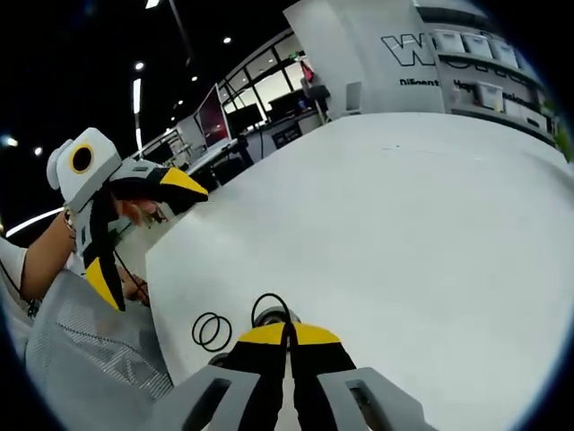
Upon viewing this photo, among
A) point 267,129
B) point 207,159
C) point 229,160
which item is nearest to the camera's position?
point 207,159

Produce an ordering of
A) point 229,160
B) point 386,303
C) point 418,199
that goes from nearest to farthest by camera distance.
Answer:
point 386,303
point 418,199
point 229,160

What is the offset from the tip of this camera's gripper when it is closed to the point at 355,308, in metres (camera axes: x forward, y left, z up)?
(0.022, -0.054, -0.007)

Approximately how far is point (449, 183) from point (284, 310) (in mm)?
296

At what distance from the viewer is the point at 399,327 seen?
11.7cm

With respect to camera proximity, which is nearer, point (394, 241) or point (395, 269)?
point (395, 269)

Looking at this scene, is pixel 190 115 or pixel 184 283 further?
pixel 190 115

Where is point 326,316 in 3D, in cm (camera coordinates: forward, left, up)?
(15.2, -3.3, -7.7)

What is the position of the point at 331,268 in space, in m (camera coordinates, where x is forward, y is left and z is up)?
(0.192, -0.044, -0.041)

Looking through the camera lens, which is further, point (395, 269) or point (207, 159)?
point (207, 159)

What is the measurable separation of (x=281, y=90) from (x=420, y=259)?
3426mm

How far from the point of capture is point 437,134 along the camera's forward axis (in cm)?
36.6

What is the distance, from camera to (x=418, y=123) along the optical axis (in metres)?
0.481

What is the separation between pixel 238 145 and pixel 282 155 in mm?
183

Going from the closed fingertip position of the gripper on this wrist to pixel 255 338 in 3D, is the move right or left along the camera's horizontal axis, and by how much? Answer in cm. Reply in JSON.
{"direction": "left", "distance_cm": 2.0}

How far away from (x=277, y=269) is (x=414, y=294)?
0.151 metres

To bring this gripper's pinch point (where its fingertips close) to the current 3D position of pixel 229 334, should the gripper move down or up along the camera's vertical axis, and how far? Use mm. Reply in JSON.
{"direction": "down", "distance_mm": 48}

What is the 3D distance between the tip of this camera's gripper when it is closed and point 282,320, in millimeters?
26

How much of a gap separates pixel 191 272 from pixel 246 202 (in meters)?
0.197

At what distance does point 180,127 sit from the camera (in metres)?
3.374

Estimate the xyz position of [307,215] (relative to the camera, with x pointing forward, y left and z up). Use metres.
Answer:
(0.282, -0.027, 0.019)

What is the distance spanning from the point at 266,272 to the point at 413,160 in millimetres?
340

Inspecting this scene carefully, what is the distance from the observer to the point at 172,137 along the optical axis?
131.05 inches

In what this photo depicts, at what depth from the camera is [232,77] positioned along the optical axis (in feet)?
9.545

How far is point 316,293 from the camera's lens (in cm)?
17.6

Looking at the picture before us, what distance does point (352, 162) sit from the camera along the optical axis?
0.377 metres

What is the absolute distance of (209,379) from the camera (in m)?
0.046
